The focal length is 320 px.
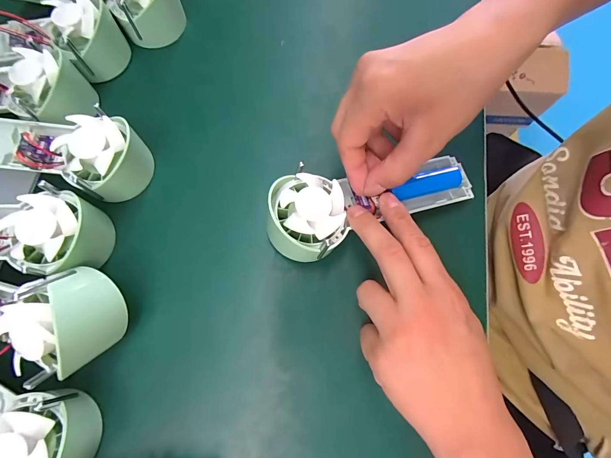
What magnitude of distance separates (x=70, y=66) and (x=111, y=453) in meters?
0.313

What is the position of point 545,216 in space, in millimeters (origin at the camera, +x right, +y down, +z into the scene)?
(195, -10, 263)

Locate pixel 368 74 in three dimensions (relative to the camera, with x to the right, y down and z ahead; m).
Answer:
(0.037, -0.092, 0.192)

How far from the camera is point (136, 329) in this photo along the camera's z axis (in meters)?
0.250

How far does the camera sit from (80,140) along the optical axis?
24.2cm

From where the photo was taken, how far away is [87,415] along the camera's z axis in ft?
0.729

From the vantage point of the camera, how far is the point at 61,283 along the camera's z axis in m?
0.208

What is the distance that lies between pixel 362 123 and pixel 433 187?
0.320ft

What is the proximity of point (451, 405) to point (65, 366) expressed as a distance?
0.235m

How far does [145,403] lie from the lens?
23.9 centimetres

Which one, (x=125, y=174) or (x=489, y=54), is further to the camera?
(x=125, y=174)

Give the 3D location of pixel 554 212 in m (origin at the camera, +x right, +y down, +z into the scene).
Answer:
(0.196, -0.013, 0.255)

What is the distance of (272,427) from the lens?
0.755ft

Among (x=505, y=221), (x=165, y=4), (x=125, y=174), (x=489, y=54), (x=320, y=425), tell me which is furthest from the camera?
(x=165, y=4)

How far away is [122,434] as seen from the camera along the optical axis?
0.763 ft

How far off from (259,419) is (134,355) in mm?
106

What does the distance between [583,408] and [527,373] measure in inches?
1.74

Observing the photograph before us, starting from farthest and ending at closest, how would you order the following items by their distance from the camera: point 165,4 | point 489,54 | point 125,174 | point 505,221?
point 165,4 → point 505,221 → point 125,174 → point 489,54

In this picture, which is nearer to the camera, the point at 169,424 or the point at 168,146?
the point at 169,424

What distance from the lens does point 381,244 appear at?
215 millimetres

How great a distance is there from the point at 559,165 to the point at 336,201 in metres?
0.176

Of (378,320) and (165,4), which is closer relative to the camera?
(378,320)

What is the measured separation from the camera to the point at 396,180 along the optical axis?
225 mm
